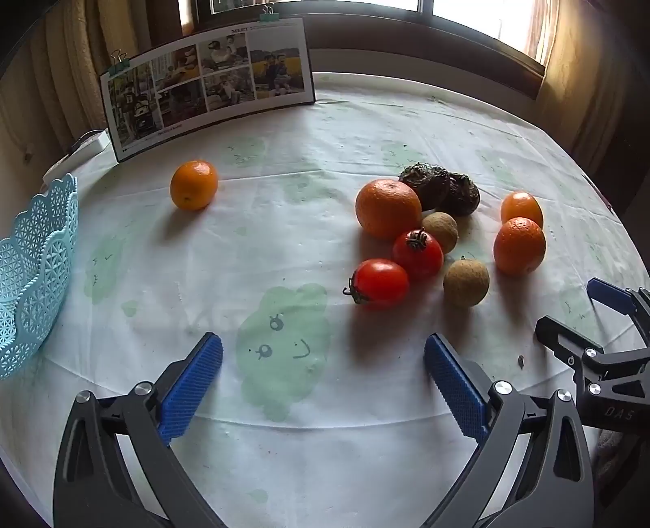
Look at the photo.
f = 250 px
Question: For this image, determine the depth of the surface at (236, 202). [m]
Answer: Approx. 0.171 m.

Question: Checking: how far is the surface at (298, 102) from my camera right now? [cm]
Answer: Approx. 29.2 cm.

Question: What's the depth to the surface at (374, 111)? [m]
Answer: Approx. 0.281 m.

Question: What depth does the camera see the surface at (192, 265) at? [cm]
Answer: Approx. 13.9 cm.

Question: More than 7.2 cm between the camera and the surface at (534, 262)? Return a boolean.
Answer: True

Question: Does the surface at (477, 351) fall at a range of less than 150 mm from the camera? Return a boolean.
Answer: True

